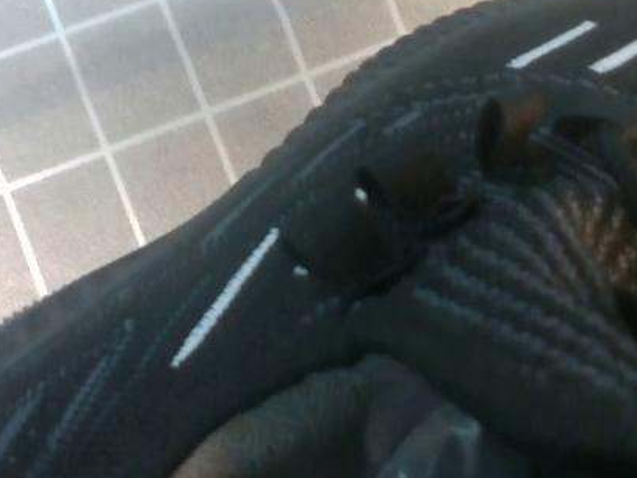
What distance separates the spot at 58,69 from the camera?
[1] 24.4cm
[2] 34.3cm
2
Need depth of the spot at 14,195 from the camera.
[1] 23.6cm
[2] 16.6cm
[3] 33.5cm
3
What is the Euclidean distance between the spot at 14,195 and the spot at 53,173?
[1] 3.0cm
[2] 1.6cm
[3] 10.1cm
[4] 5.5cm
2
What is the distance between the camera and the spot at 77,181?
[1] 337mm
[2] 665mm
1
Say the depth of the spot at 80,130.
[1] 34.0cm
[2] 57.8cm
1
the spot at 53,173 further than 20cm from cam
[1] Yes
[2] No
1
